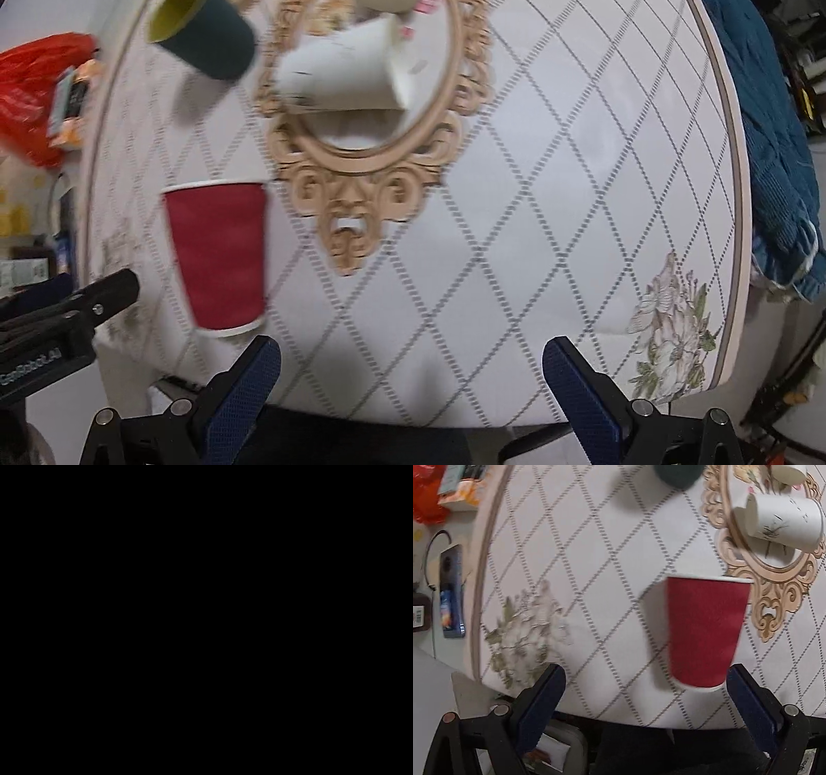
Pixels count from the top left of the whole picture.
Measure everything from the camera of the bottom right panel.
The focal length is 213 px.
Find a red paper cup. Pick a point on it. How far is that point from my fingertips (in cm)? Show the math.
Where the fingertips would meet: at (644, 659), depth: about 13.1 cm
Red paper cup: at (704, 631), depth: about 17.3 cm
Forward = object depth - fingertip depth = 17.3 - 13.1 = 4.2 cm
Right of the fingertips: about 5.0 cm
Down from the fingertips: about -1.2 cm
Total distance = sqrt(forward^2 + right^2 + down^2) = sqrt(4.2^2 + 5.0^2 + (-1.2)^2) = 6.6 cm
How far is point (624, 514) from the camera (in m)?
0.242
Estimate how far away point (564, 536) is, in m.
0.246
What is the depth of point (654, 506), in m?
0.241
